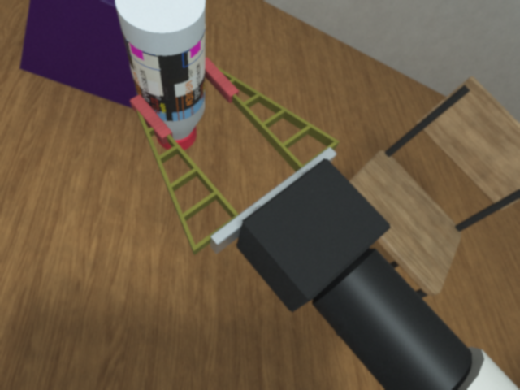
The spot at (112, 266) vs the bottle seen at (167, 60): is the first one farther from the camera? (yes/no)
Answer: yes
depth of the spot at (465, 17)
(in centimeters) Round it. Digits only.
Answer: 307
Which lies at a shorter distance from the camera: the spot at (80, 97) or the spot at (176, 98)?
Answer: spot at (176, 98)
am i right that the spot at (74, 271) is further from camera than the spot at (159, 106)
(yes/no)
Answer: yes
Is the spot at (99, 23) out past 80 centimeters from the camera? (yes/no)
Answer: yes
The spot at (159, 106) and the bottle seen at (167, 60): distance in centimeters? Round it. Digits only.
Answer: 4
